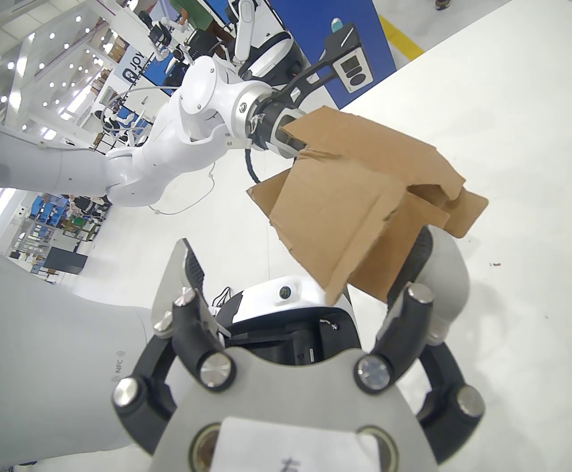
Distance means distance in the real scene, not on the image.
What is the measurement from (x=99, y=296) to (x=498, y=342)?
14.932 ft

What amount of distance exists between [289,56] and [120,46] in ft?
15.908

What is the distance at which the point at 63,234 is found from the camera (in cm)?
434.2

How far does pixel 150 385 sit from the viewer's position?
6.6 centimetres

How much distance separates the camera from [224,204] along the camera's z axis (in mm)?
2128

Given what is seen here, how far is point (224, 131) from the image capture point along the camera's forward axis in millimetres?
295

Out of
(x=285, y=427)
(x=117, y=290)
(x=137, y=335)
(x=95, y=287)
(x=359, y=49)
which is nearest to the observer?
(x=285, y=427)

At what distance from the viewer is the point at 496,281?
271mm

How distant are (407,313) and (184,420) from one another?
70 mm

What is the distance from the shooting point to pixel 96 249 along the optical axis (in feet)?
14.195

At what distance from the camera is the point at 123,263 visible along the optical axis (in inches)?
125.33

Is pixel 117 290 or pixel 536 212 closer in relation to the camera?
pixel 536 212

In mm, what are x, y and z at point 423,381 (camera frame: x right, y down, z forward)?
(171, 201, 274)

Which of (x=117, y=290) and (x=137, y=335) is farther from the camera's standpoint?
(x=117, y=290)

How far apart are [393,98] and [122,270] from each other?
3933 millimetres

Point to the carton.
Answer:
[358, 187]

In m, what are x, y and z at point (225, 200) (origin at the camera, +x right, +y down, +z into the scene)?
(-0.660, -0.274, 2.135)

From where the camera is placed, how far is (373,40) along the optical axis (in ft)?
3.877
